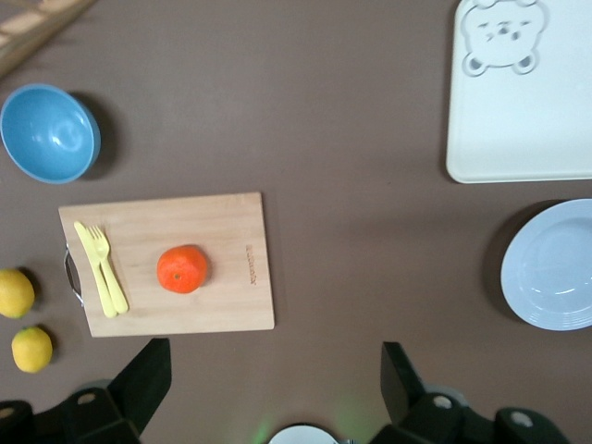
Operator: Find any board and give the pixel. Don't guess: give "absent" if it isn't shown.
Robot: (222, 301)
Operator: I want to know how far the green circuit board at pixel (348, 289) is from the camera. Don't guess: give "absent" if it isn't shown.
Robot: absent
